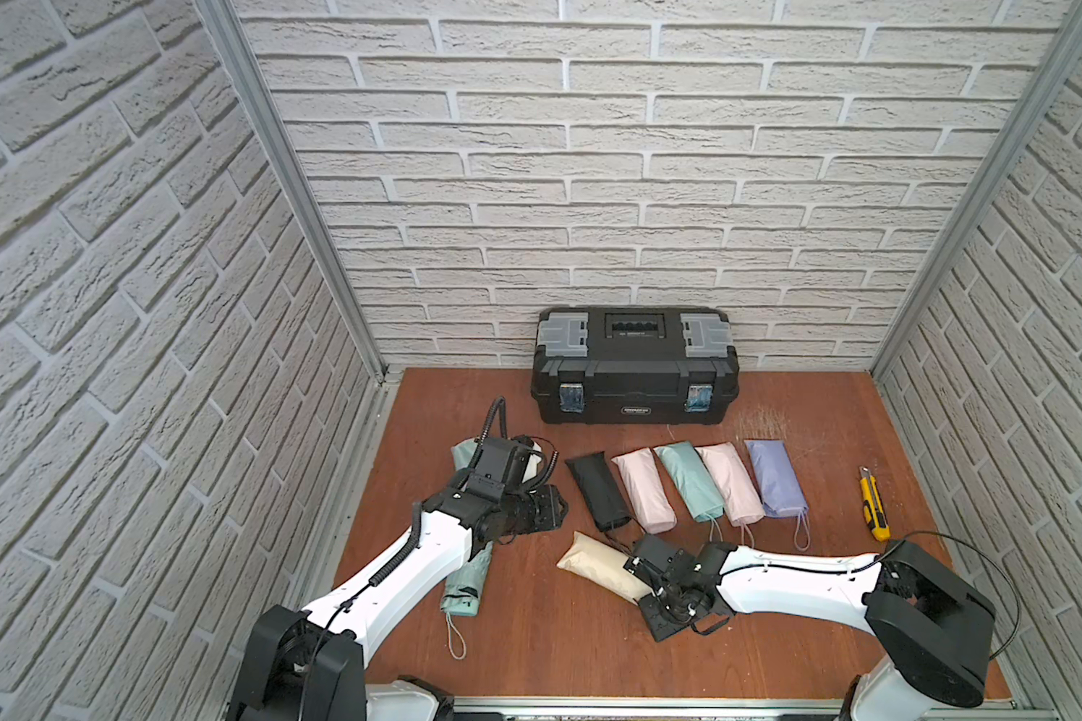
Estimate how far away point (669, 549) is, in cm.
70.3
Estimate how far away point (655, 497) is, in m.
0.972
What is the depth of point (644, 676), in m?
0.820
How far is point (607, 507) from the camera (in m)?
0.976
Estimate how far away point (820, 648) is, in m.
0.845
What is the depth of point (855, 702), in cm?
65.5
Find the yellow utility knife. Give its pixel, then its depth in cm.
(874, 511), 98.3 cm
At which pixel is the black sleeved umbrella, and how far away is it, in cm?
(594, 477), 101.8 cm
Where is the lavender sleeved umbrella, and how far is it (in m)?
(781, 493), 0.994 m
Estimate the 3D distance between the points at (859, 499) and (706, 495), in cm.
30.8
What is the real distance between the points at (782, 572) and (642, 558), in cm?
19.3
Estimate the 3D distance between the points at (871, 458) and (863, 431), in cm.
7.1
